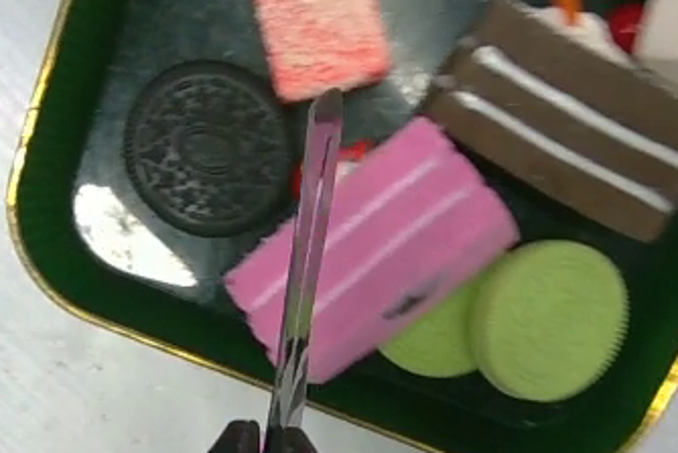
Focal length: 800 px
If this photo were mirrored by mistake, on which side of the dark round cookie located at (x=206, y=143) would the pink cake slice located at (x=417, y=222) appear, right or left?
A: left
B: right
Answer: A
To centre the green macaron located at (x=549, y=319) in the frame, would a right or left pan of the camera help?
A: right
B: left
Answer: A
Is there more horizontal room between the dark round cookie and the left edge of the photo than between it and the right edge?
A: no
B: yes
Answer: A
If you crop this photo a little at a time from the bottom edge, which of the pink cake slice located at (x=417, y=222) or the dark round cookie gets cut off first?
A: the pink cake slice
B: the dark round cookie
Answer: A
